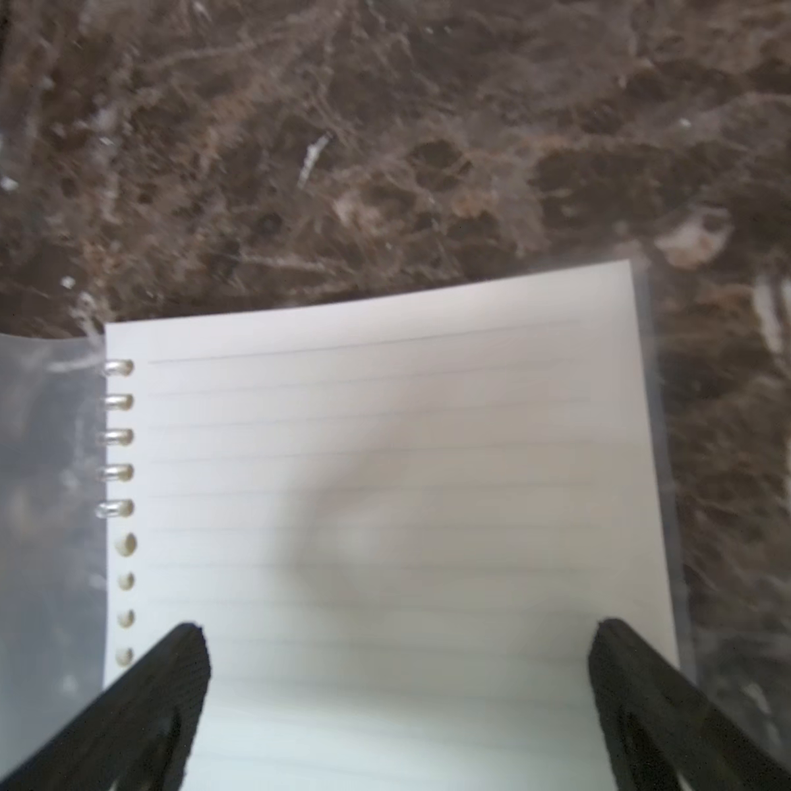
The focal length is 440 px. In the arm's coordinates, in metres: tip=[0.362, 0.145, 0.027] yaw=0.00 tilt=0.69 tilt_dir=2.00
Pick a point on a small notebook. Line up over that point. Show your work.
Small notebook: pixel (385, 498)
Where the gripper would land: (423, 618)
Offset right in the image ≈ -0.010 m
Offset up in the image ≈ 0.028 m
Image right, in the arm's axes = (cos(yaw), sin(yaw)) = (cos(0.00), sin(0.00)) = (1.000, 0.000)
Image up, in the arm's axes = (-sin(yaw), cos(yaw)) = (0.000, 1.000)
Move = offset right · image right + offset up · image up = -0.010 · (1.000, 0.000) + 0.028 · (0.000, 1.000) = (-0.010, 0.028) m
New position = tip + move = (0.362, 0.145) + (-0.010, 0.028) = (0.352, 0.173) m
Distance to move = √((-0.010)² + 0.028²) = 0.030 m
Lined up already (within 0.02 m)? 0.030 ≥ 0.02, so no
